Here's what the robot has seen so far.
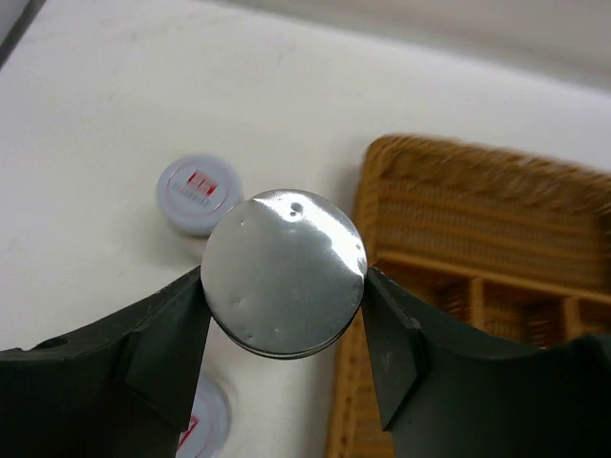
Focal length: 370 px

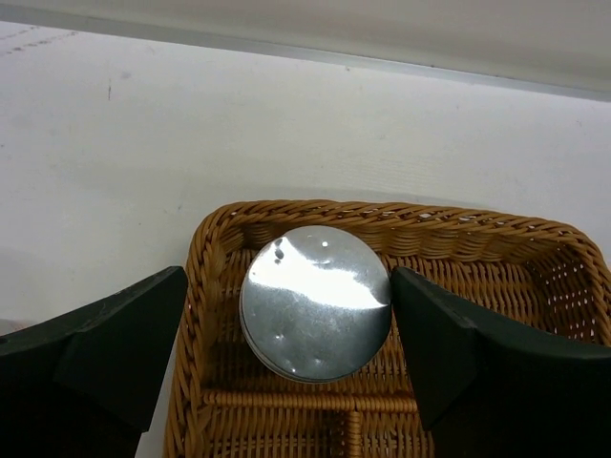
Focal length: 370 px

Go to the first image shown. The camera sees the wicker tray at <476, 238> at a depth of 0.379 metres.
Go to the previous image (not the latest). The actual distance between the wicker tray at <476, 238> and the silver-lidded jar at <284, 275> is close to 0.311 metres.
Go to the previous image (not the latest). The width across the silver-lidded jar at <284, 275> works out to 0.058 metres.
